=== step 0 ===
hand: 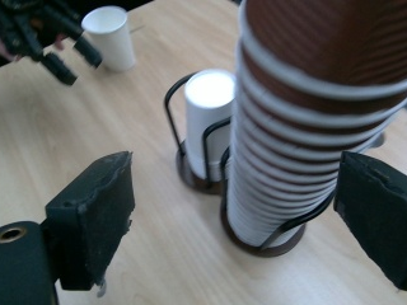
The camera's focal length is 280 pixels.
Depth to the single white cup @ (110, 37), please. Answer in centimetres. 45.3 centimeters.
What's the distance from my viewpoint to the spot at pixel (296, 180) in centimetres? 17.4 centimeters.
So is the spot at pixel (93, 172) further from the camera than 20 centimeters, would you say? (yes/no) No.
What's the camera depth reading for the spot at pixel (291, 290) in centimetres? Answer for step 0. 30.4 centimeters.
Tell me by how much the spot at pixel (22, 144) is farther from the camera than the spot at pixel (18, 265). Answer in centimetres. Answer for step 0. 39.2 centimeters.
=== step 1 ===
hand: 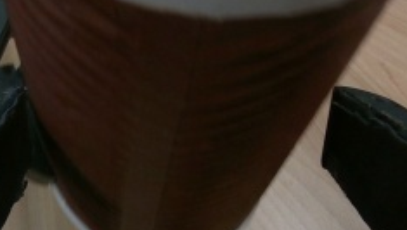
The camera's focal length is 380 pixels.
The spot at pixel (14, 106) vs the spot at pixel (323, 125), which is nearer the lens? The spot at pixel (14, 106).
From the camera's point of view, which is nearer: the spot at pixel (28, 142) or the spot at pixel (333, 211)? The spot at pixel (28, 142).
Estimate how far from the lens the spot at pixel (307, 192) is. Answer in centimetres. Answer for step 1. 22.9 centimeters.
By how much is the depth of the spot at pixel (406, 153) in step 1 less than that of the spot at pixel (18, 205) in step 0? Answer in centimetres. 31.1 centimeters.
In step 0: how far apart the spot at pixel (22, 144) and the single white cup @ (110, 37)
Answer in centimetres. 22.2 centimeters.
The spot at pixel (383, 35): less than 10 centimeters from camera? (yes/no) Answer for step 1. No.
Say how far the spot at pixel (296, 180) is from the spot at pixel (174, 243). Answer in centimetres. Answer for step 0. 21.5 centimeters.
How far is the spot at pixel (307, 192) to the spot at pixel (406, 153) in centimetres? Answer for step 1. 15.8 centimeters.
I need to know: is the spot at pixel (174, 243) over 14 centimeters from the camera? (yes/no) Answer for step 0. Yes.
